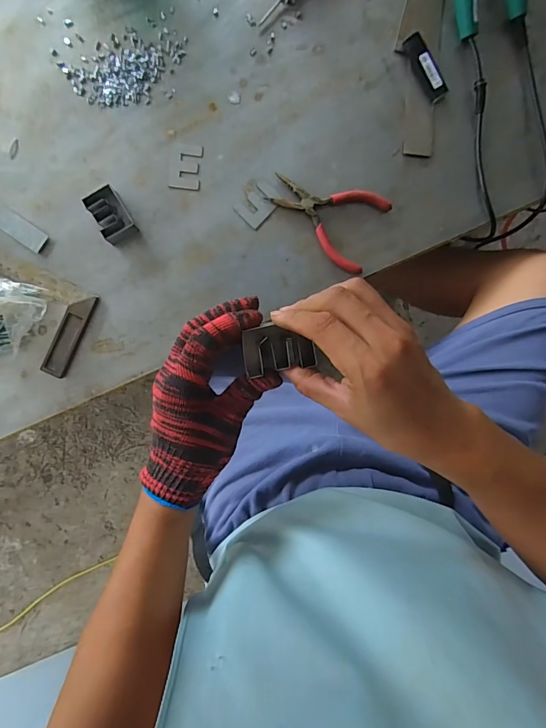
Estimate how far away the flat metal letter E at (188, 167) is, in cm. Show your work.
Edge pixels: (189, 144), (184, 190)
Physical size across the line of sight ≈ 5.7 cm
Size in pixels = √((189 − 184)² + (190 − 144)²) = 46 px
Focal length ≈ 390 px
Distance = focal length × physical size ÷ size in pixels = 390 × 5.7 ÷ 46 = 48.3 cm
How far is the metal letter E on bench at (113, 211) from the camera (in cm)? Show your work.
Edge pixels: (95, 191), (124, 239)
Physical size across the line of sight ≈ 6.8 cm
Size in pixels = √((124 − 95)² + (239 − 191)²) = 56 px
Distance = focal length × physical size ÷ size in pixels = 390 × 6.8 ÷ 56 = 47.4 cm
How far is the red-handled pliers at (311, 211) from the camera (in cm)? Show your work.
Edge pixels: (275, 173), (360, 274)
Physical size across the line of sight ≈ 16.6 cm
Size in pixels = √((360 − 275)² + (274 − 173)²) = 132 px
Distance = focal length × physical size ÷ size in pixels = 390 × 16.6 ÷ 132 = 49.0 cm
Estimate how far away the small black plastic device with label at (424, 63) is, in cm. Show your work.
Edge pixels: (407, 37), (442, 99)
Physical size across the line of sight ≈ 8.8 cm
Size in pixels = √((442 − 407)² + (99 − 37)²) = 71 px
Distance = focal length × physical size ÷ size in pixels = 390 × 8.8 ÷ 71 = 48.3 cm
